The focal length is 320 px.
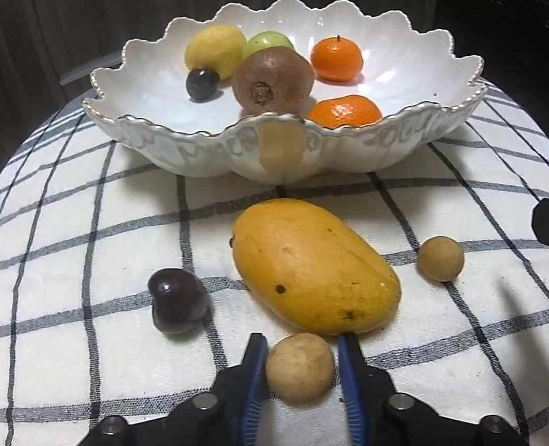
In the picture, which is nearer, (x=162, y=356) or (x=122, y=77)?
(x=162, y=356)

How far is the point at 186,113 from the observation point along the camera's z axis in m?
0.244

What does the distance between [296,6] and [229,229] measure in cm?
27.7

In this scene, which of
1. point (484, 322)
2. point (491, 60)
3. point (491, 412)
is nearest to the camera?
point (491, 412)

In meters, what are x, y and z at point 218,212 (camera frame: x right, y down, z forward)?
(-0.032, -0.006, 0.178)

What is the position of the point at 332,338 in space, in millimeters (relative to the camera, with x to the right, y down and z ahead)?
(23, 46, 117)

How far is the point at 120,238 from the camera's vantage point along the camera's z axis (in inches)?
6.72

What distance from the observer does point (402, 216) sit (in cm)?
16.9

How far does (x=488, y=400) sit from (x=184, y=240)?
16.9 cm

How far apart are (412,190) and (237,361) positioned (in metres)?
0.142

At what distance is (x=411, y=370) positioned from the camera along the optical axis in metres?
0.111

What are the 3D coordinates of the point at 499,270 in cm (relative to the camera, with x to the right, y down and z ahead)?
(12.2, 2.2, 13.8)

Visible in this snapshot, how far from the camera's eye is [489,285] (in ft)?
0.437

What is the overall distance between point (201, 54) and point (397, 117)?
0.658ft

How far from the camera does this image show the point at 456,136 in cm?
22.0

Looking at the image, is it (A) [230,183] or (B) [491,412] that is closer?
(B) [491,412]

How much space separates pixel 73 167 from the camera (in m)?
0.228

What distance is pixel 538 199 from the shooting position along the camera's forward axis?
17.1cm

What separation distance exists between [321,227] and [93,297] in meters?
0.123

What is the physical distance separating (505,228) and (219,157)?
0.170 meters

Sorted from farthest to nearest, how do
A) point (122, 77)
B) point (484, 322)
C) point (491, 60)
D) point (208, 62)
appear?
1. point (491, 60)
2. point (208, 62)
3. point (122, 77)
4. point (484, 322)

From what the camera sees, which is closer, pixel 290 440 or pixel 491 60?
pixel 290 440

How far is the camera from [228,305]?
138mm
